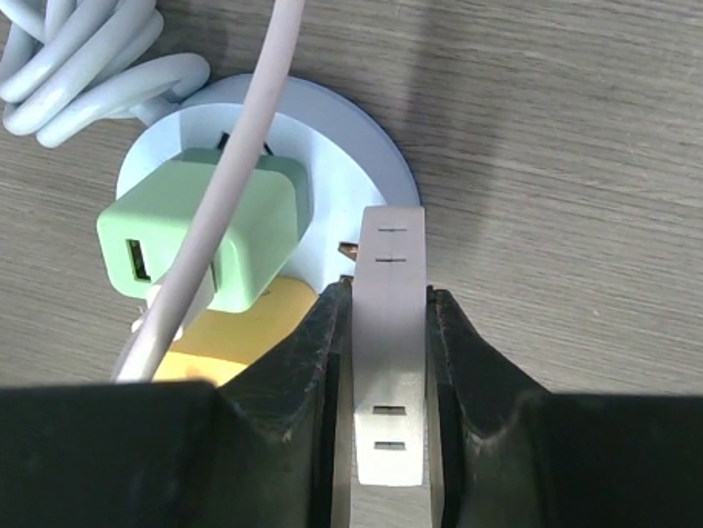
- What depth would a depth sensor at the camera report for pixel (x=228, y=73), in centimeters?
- 20.0 cm
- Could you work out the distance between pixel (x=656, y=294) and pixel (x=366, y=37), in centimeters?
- 13.1 cm
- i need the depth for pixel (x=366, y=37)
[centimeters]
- 18.1 cm
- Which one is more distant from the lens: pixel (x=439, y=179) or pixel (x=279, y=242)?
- Pixel (x=439, y=179)
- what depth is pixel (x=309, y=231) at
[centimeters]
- 19.1 cm
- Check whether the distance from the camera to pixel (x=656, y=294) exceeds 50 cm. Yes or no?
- No
